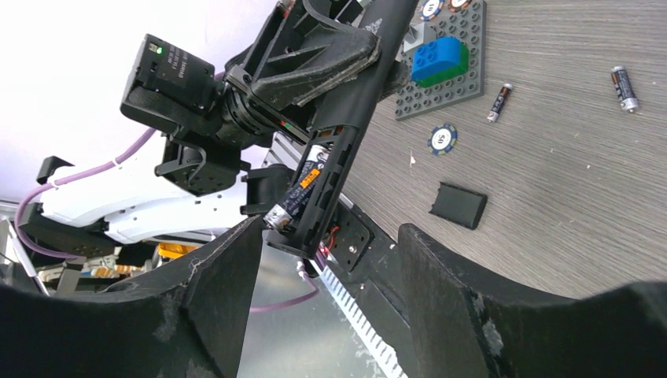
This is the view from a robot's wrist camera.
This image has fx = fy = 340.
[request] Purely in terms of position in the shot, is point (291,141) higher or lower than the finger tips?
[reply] higher
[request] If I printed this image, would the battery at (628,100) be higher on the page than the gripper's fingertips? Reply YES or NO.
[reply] YES
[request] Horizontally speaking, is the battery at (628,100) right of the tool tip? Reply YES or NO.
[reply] YES
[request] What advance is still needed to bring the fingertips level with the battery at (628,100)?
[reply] 149 millimetres
